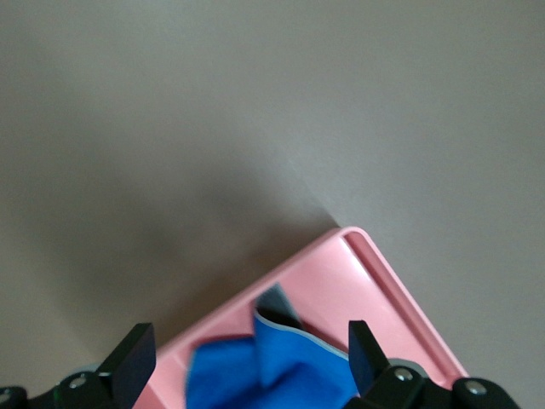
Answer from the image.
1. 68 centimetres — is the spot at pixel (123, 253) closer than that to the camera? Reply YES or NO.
YES
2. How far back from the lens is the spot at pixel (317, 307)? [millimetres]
390 millimetres or so.
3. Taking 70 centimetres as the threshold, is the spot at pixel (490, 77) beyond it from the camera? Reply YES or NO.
NO
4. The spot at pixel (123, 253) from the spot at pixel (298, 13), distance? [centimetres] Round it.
35 centimetres
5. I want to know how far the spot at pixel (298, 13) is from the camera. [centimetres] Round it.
Maybe 38 centimetres.
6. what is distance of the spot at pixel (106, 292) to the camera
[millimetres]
Estimated at 404 millimetres.
